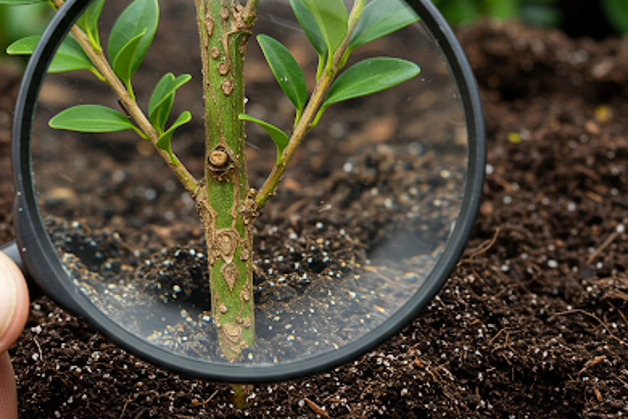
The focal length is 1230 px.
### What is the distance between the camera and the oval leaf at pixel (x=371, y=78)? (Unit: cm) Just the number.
19.8

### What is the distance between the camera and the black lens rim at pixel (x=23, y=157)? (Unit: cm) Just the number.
19.2

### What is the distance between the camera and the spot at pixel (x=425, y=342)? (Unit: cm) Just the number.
22.1

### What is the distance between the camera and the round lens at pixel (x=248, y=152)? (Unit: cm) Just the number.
22.0

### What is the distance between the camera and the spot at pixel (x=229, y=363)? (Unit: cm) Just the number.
19.3

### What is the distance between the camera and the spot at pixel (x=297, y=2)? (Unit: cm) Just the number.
19.4

